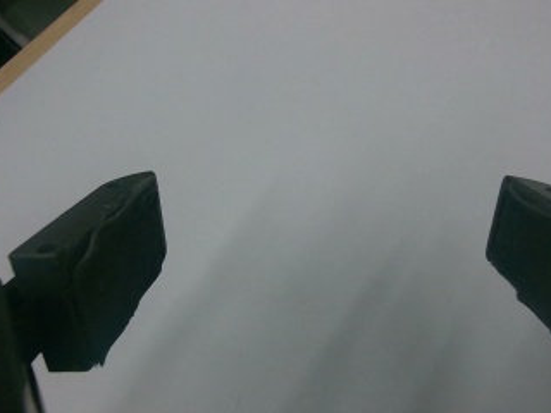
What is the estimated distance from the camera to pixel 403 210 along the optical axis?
150 millimetres

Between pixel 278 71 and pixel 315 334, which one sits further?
pixel 278 71

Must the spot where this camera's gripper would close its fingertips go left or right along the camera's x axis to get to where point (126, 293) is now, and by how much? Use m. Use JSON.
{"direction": "left", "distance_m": 0.049}

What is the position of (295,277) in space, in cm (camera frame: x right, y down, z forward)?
(0.8, 2.9, 15.3)

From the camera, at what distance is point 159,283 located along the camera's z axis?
17.6cm

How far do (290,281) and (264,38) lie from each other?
16.4cm

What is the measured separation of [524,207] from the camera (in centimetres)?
7.9

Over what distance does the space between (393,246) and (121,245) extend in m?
0.10

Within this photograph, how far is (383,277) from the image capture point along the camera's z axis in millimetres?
140

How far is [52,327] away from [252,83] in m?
0.18

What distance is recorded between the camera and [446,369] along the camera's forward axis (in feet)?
0.39

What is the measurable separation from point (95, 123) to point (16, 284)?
0.22m

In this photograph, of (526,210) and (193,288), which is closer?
(526,210)

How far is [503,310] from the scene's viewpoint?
121 mm

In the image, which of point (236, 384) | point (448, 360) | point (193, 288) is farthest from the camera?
point (193, 288)

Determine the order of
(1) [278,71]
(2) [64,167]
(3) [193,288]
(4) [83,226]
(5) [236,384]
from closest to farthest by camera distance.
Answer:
(4) [83,226], (5) [236,384], (3) [193,288], (1) [278,71], (2) [64,167]

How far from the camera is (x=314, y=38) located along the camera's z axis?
0.731 ft

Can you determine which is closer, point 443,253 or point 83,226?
point 83,226

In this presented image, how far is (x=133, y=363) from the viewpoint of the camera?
16.1 cm

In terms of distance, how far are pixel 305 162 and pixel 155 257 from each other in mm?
103

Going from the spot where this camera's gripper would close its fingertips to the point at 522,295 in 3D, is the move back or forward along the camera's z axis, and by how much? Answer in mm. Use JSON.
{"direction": "back", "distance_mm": 29}

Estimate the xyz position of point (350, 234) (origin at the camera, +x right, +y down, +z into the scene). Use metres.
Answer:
(0.031, 0.012, 0.154)

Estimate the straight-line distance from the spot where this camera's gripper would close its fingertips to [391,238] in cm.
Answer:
4.7

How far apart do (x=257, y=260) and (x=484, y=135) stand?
0.11 meters

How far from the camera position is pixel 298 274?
0.15 m

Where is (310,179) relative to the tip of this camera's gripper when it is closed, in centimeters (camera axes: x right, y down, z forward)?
(0.0, -1.4, 6.3)

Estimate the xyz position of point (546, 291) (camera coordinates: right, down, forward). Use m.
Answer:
(0.057, 0.018, 0.075)
